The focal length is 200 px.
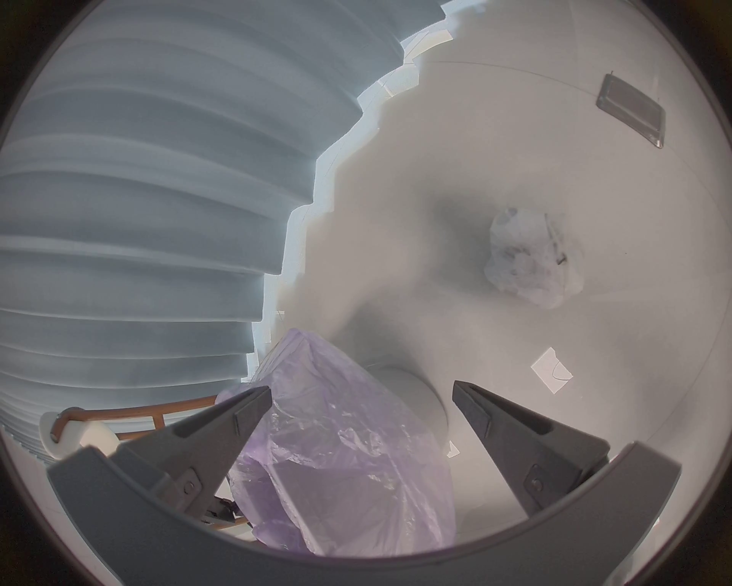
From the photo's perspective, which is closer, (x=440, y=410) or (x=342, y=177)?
(x=440, y=410)

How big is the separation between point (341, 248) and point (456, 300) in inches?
10.23

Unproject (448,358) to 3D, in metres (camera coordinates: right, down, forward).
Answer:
(0.117, 0.092, 0.256)

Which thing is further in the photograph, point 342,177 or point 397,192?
point 342,177

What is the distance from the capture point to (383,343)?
33.2 centimetres

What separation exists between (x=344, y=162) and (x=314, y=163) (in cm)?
9.0

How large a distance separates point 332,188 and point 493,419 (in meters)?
0.516

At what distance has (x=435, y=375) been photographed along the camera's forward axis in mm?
267

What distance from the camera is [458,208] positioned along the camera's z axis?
0.254 m

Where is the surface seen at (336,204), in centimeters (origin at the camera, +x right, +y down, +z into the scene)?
(-6.7, -20.8, 43.7)

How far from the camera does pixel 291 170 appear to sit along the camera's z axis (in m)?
0.399

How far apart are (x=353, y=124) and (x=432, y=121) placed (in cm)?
19.2

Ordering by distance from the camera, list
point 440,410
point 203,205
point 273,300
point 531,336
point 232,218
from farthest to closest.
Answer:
point 273,300
point 232,218
point 203,205
point 440,410
point 531,336

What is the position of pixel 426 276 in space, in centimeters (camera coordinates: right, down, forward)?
(9.2, -2.5, 28.6)

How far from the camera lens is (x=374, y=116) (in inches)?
14.61

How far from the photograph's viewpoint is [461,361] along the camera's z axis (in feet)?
0.800

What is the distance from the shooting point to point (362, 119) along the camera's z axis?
393 mm

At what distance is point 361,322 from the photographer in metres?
0.367

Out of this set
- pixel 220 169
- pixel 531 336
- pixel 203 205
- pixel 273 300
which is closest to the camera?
pixel 531 336

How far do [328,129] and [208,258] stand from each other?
0.406 meters

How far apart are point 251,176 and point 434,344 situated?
460 mm

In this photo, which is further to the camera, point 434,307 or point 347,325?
point 347,325

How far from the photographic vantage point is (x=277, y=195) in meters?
0.417
